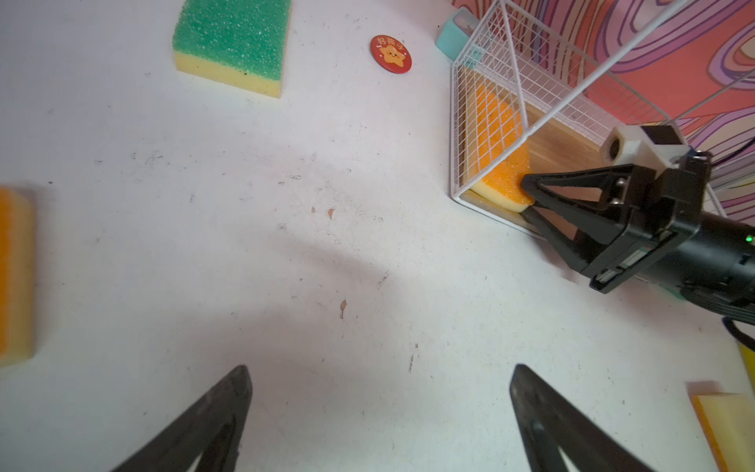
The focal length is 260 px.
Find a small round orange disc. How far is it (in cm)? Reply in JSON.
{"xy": [391, 56], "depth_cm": 28.6}
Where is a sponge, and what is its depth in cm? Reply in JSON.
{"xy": [229, 36], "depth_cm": 19.2}
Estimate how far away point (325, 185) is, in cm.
19.9
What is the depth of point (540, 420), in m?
0.08
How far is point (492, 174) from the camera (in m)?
0.23
